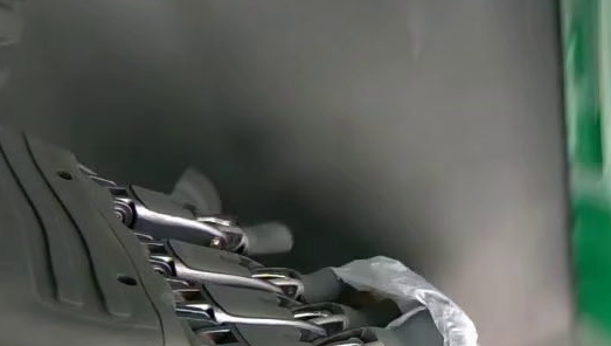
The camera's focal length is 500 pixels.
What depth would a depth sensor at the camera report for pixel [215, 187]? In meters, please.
0.237
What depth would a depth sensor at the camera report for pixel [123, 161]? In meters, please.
0.221
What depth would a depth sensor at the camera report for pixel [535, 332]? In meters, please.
0.345
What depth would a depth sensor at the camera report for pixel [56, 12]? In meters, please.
0.195
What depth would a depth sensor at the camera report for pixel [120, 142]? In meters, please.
0.219
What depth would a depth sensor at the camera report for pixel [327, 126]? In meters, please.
0.244
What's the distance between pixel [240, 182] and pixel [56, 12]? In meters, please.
0.103
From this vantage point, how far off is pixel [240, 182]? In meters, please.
0.241
